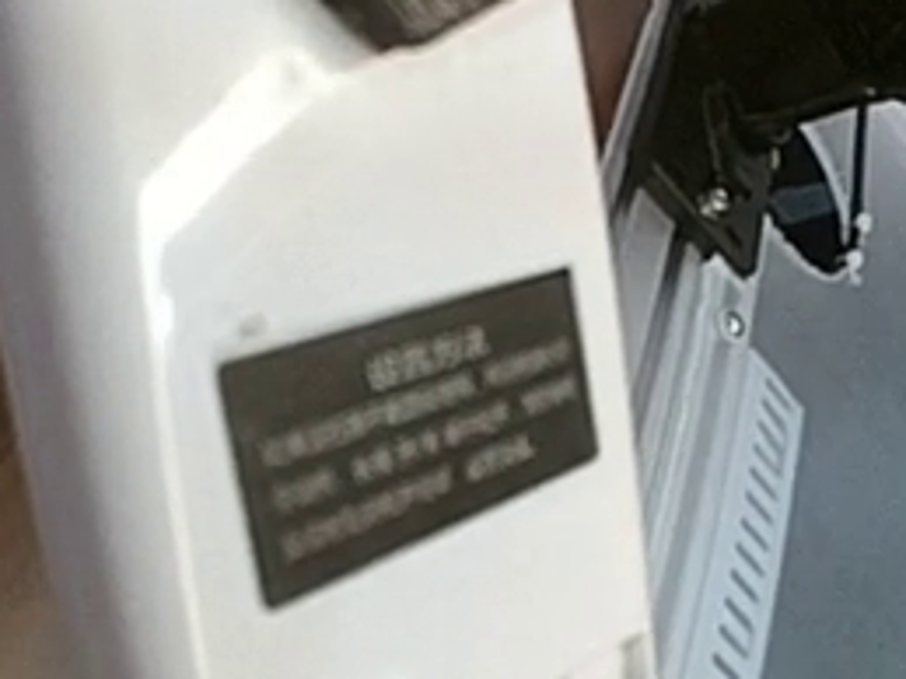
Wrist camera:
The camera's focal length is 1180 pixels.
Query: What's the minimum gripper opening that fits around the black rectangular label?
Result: 1.6 cm.
